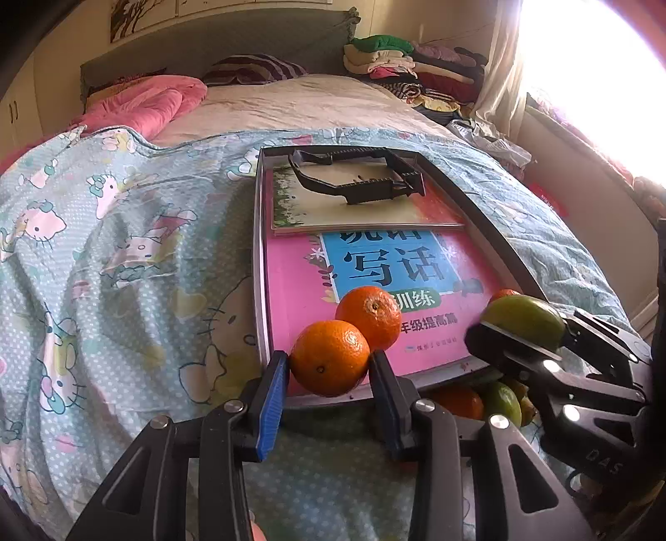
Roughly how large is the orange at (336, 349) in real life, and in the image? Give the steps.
True span ≈ 3.8 cm
Endpoints: (301, 385), (358, 329)
Span in pixels = √((358 − 301)² + (385 − 329)²) = 80 px
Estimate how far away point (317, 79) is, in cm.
102.6
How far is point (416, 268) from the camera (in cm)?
21.0
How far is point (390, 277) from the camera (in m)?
0.201
